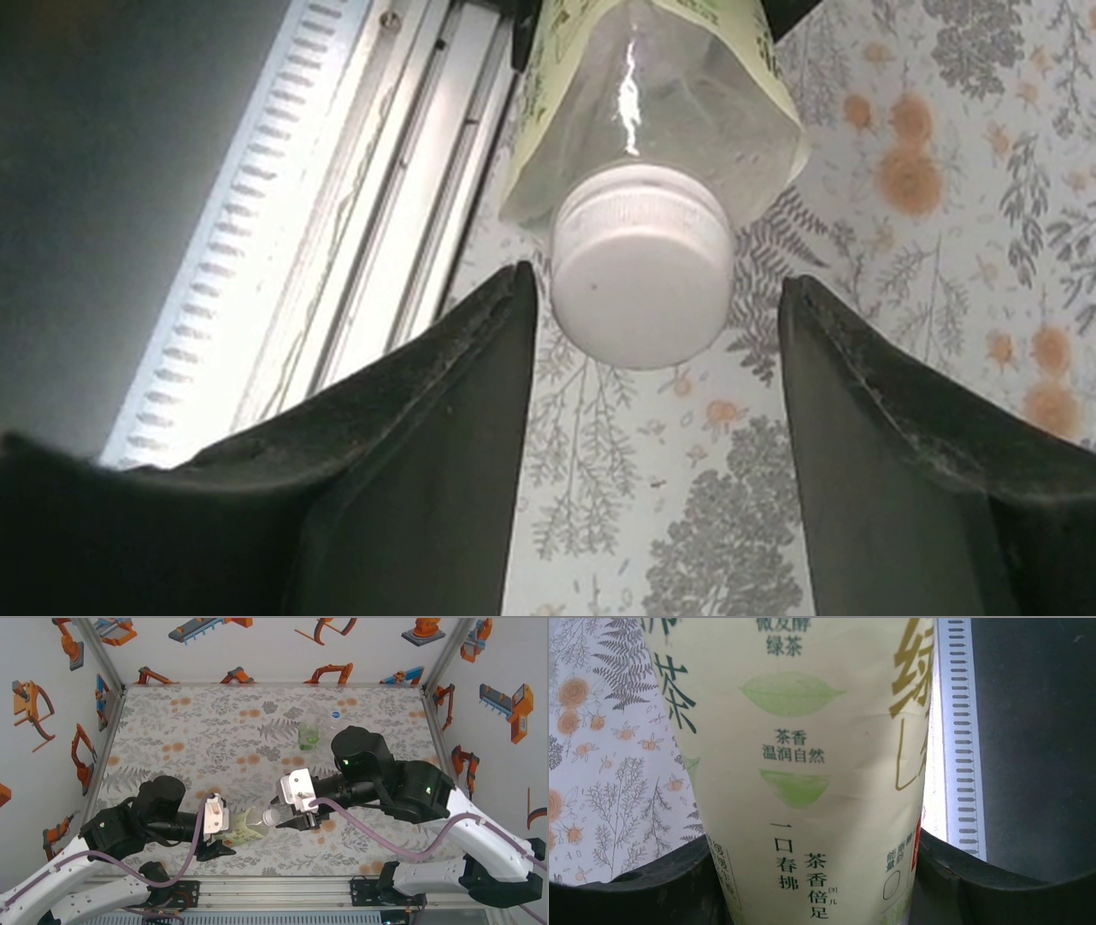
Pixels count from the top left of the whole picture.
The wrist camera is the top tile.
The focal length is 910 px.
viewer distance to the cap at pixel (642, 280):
14.2cm
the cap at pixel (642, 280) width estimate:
2.9cm
